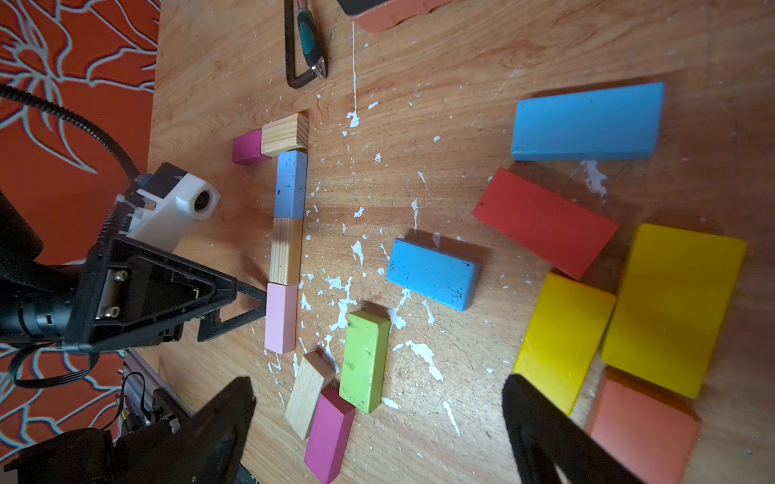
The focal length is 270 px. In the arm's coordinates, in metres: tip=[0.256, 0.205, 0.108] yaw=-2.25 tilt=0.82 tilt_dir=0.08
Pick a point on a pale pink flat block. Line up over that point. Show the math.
Pale pink flat block: pixel (279, 318)
Spot straight below the gripper: (470, 335)
Offset right in the picture ≈ -0.175 m
Offset up in the picture ≈ -0.008 m (measured parallel to the ground, though from here the point appears above the landing spot)
Picture right, in the arm's axes = (cos(yaw), sin(yaw)) = (cos(-2.25), sin(-2.25)) = (-0.628, -0.778)
Picture up, in the arm's axes = (-sin(yaw), cos(yaw)) = (0.778, -0.628)
Move = offset right × picture right + offset up × picture up = -0.175 × (-0.628, -0.778) + (-0.008) × (0.778, -0.628) = (0.104, 0.141) m
Goal = tip + move = (0.256, 0.205) + (0.104, 0.141) = (0.360, 0.346) m
Distance to move = √(0.104² + 0.141²) = 0.175 m
Lined up already (within 0.02 m)? 0.175 ≥ 0.02, so no
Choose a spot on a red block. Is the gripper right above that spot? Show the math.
Red block: pixel (544, 221)
Spot straight below the gripper: (470, 335)
Offset right in the picture ≈ 0.044 m
Offset up in the picture ≈ 0.063 m
Picture right, in the arm's axes = (cos(yaw), sin(yaw)) = (cos(-2.25), sin(-2.25)) = (-0.628, -0.778)
Picture up, in the arm's axes = (-sin(yaw), cos(yaw)) = (0.778, -0.628)
Move = offset right × picture right + offset up × picture up = 0.044 × (-0.628, -0.778) + 0.063 × (0.778, -0.628) = (0.021, -0.074) m
Goal = tip + move = (0.256, 0.205) + (0.021, -0.074) = (0.277, 0.131) m
Distance to move = √(0.021² + (-0.074)²) = 0.077 m
Lined up (within 0.02 m)? 0.077 ≥ 0.02, so no
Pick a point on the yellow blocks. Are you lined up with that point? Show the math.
Yellow blocks: pixel (671, 310)
Spot straight below the gripper: (470, 335)
Offset right in the picture ≈ 0.088 m
Offset up in the picture ≈ 0.025 m
Picture right, in the arm's axes = (cos(yaw), sin(yaw)) = (cos(-2.25), sin(-2.25)) = (-0.628, -0.778)
Picture up, in the arm's axes = (-sin(yaw), cos(yaw)) = (0.778, -0.628)
Move = offset right × picture right + offset up × picture up = 0.088 × (-0.628, -0.778) + 0.025 × (0.778, -0.628) = (-0.036, -0.084) m
Goal = tip + move = (0.256, 0.205) + (-0.036, -0.084) = (0.220, 0.121) m
Distance to move = √((-0.036)² + (-0.084)²) = 0.091 m
Lined up (within 0.02 m)? 0.091 ≥ 0.02, so no
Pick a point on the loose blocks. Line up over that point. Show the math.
Loose blocks: pixel (432, 272)
Spot straight below the gripper: (470, 335)
Offset right in the picture ≈ -0.017 m
Offset up in the picture ≈ 0.036 m
Picture right, in the arm's axes = (cos(yaw), sin(yaw)) = (cos(-2.25), sin(-2.25)) = (-0.628, -0.778)
Picture up, in the arm's axes = (-sin(yaw), cos(yaw)) = (0.778, -0.628)
Move = offset right × picture right + offset up × picture up = -0.017 × (-0.628, -0.778) + 0.036 × (0.778, -0.628) = (0.039, -0.009) m
Goal = tip + move = (0.256, 0.205) + (0.039, -0.009) = (0.295, 0.196) m
Distance to move = √(0.039² + (-0.009)²) = 0.040 m
Lined up already (within 0.02 m)? 0.040 ≥ 0.02, so no
